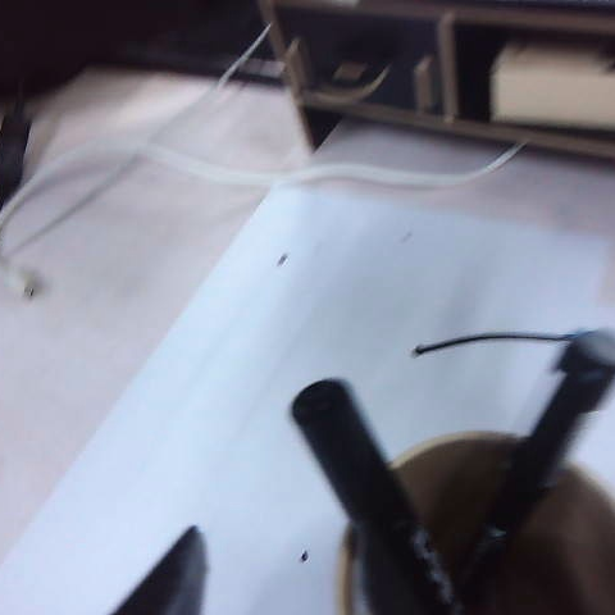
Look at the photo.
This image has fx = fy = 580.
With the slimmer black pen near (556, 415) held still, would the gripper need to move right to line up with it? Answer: yes
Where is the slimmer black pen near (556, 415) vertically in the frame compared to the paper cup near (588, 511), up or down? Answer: up
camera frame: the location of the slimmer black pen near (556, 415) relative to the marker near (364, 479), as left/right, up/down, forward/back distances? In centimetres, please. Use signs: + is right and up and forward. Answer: (4.5, 1.4, 0.2)
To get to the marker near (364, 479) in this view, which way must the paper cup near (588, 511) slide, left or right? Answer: left
